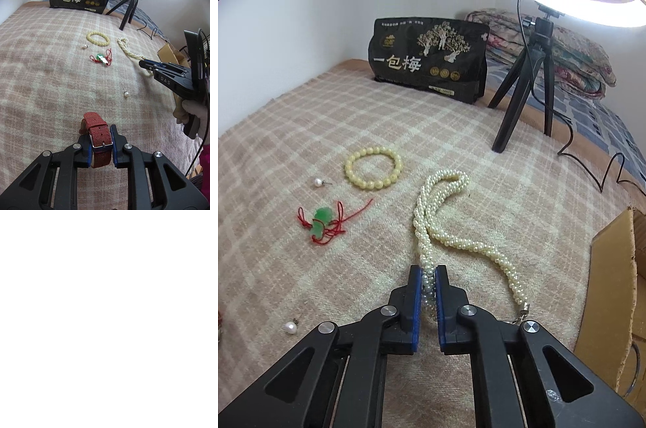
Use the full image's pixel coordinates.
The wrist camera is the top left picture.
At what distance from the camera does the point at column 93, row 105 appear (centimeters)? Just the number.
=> 15.4
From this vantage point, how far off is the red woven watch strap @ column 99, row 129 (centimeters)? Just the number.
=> 9.3
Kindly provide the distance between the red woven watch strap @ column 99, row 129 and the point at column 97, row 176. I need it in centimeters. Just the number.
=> 9.1
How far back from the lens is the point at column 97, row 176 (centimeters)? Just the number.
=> 12.2
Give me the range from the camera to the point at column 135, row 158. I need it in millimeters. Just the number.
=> 64
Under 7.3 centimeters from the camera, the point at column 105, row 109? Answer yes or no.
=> No
